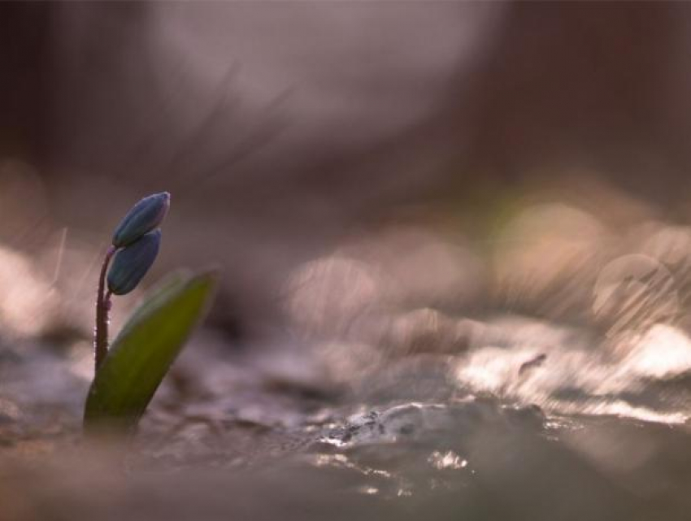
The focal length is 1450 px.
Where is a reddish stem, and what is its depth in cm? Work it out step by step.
Location: (102, 311)
Edge pixels: (97, 371), (110, 246)
Apparent size = √((110 − 97)² + (371 − 246)²) = 126 px
Physical size ≈ 2.9 cm
Depth = focal length × physical size ÷ apparent size = 1450 × 2.9 ÷ 126 = 33.4 cm
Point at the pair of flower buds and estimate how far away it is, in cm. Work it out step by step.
Location: (136, 243)
Edge pixels: (115, 294), (158, 193)
Apparent size = √((158 − 115)² + (294 − 193)²) = 110 px
Physical size ≈ 2.6 cm
Depth = focal length × physical size ÷ apparent size = 1450 × 2.6 ÷ 110 = 34.3 cm
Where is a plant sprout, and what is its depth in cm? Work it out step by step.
Location: (144, 325)
Edge pixels: (118, 429), (165, 192)
Apparent size = √((165 − 118)² + (429 − 192)²) = 242 px
Physical size ≈ 5.2 cm
Depth = focal length × physical size ÷ apparent size = 1450 × 5.2 ÷ 242 = 31.2 cm
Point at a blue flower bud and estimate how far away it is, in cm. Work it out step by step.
Location: (133, 263)
Edge pixels: (110, 292), (159, 229)
Apparent size = √((159 − 110)² + (292 − 229)²) = 80 px
Physical size ≈ 1.9 cm
Depth = focal length × physical size ÷ apparent size = 1450 × 1.9 ÷ 80 = 34.4 cm
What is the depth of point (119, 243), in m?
0.346
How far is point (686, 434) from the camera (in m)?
0.258
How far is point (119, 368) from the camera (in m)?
0.312
